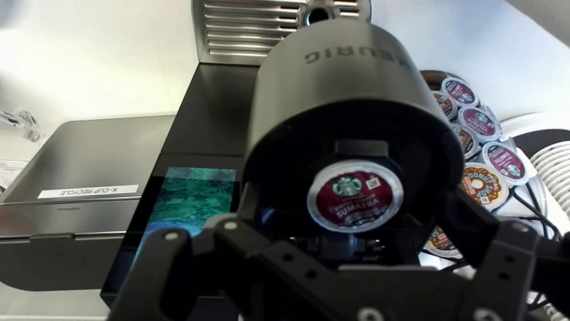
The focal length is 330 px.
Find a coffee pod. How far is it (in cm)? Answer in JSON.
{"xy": [355, 196], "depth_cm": 17.0}
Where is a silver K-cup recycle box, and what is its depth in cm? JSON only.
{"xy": [84, 165], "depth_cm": 42.4}
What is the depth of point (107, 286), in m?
0.20
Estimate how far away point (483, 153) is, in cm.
32.7
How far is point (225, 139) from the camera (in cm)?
29.7
